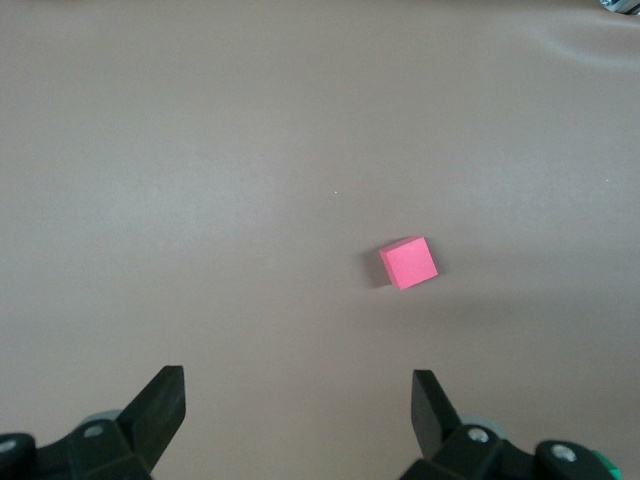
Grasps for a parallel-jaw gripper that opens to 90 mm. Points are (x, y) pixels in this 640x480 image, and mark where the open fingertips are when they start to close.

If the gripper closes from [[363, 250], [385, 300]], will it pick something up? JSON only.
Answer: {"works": false, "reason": "misses"}

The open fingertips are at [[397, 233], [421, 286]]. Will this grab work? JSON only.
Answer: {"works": true}

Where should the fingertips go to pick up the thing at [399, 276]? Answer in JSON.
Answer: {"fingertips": [[384, 279], [428, 243]]}

